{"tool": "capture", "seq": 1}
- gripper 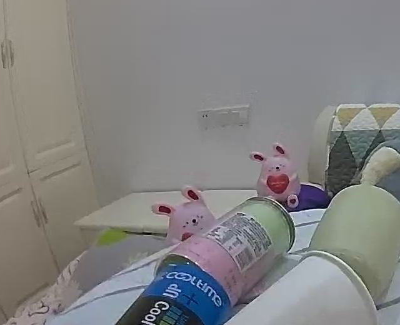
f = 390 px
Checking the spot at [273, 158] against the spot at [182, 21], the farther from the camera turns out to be the spot at [182, 21].
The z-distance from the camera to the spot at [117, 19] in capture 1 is 1.7 meters.
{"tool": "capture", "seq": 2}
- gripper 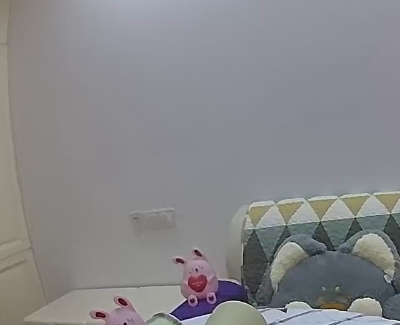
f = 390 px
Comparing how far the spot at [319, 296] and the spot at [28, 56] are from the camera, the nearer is the spot at [319, 296].
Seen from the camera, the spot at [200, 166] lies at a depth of 1.5 meters.
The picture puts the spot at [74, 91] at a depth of 1.8 meters.
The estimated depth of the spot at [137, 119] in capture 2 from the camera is 1.6 meters.
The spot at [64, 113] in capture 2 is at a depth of 1.8 meters.
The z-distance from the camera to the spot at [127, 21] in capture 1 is 1.7 meters.
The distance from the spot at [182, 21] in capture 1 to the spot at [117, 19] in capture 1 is 0.4 meters.
